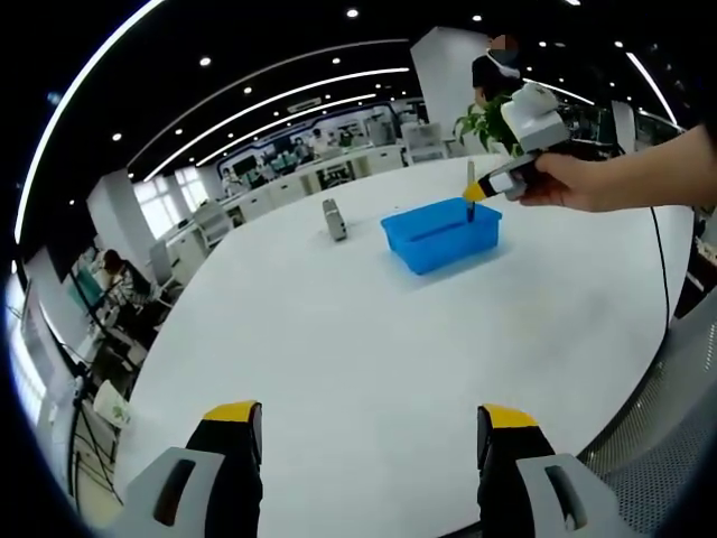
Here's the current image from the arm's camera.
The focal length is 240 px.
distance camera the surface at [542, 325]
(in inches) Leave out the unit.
8.1

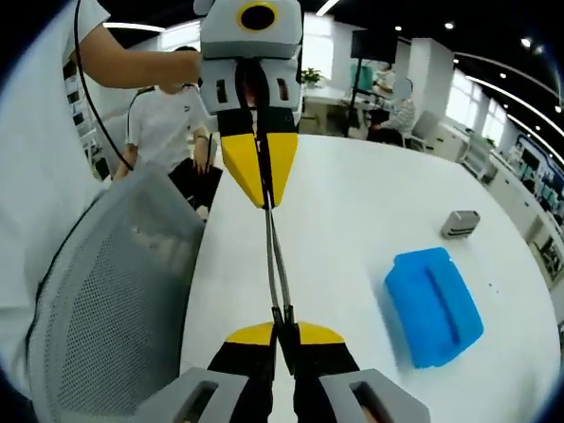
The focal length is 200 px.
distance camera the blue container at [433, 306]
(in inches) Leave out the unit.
8.8

